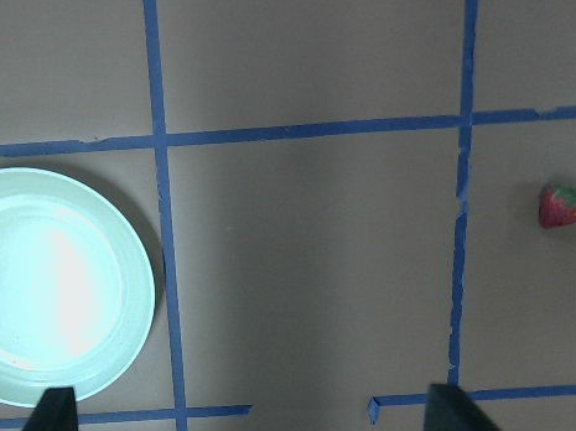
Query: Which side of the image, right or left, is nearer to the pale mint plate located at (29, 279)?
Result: Left.
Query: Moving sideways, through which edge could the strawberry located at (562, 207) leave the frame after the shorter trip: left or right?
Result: Right.
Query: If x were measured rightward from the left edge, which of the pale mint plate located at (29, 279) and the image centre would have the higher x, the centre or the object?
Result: The centre.
